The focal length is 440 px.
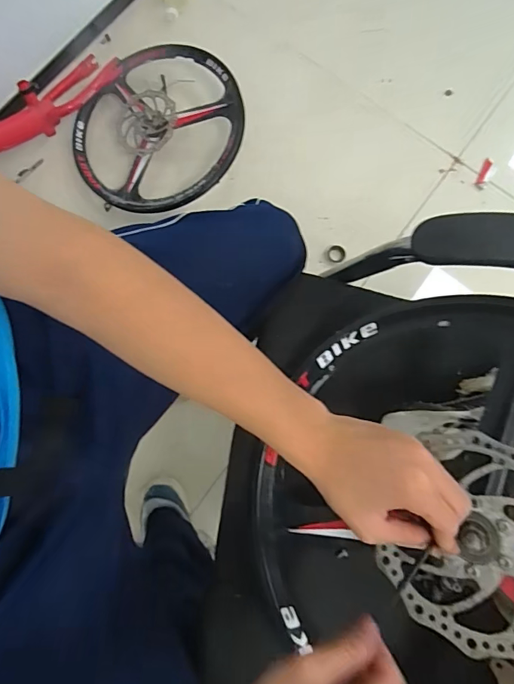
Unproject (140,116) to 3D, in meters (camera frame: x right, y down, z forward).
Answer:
(-0.269, -0.519, 0.914)

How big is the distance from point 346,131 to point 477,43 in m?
0.489

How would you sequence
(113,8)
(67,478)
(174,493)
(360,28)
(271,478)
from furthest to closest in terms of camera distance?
1. (360,28)
2. (113,8)
3. (174,493)
4. (271,478)
5. (67,478)

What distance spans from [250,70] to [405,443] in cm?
110.3

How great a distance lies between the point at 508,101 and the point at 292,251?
3.259 ft

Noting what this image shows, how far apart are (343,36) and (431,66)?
9.65 inches

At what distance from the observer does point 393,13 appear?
111.6 cm

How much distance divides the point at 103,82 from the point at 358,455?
1004 mm

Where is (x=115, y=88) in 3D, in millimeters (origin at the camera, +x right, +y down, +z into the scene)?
(-337, -605, 932)

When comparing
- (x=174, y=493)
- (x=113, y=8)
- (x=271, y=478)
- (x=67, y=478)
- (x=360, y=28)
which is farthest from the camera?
(x=360, y=28)

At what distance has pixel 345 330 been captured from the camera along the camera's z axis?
0.496 metres

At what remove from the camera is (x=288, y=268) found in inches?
20.56

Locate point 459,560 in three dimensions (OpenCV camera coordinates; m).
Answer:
(0.153, 0.163, 0.382)

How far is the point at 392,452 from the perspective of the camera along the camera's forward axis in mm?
345

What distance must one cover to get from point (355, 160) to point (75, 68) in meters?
0.761

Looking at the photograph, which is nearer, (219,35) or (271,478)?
(271,478)

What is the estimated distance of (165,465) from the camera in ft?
3.053

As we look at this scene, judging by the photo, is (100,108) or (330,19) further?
(330,19)

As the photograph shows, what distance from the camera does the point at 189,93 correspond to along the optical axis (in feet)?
3.409

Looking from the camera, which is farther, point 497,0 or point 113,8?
point 497,0

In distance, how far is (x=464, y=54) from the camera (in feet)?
3.725

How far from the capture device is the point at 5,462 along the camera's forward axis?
421 mm

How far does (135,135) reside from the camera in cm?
92.6
